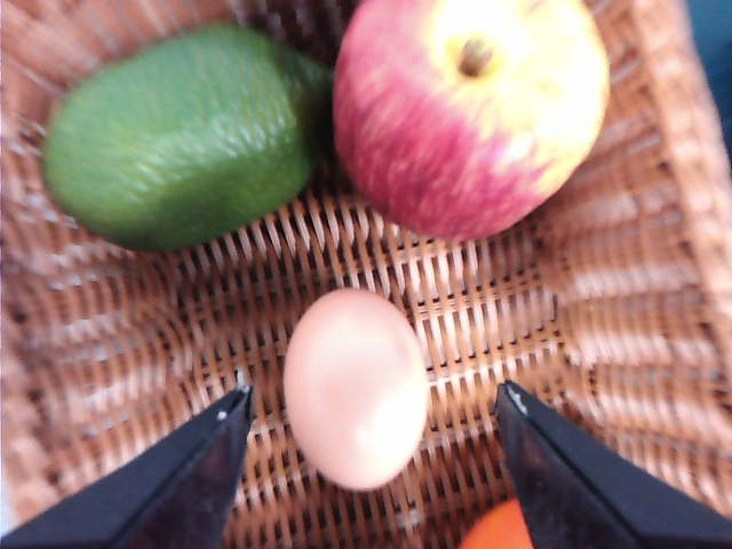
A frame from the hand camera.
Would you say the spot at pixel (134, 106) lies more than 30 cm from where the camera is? nope
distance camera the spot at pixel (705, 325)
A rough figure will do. 14 cm from the camera.
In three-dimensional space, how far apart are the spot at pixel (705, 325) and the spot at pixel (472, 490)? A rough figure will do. Straight line: 9 cm.
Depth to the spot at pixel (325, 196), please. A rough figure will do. Approximately 19 cm.
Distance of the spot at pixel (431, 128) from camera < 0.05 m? nope
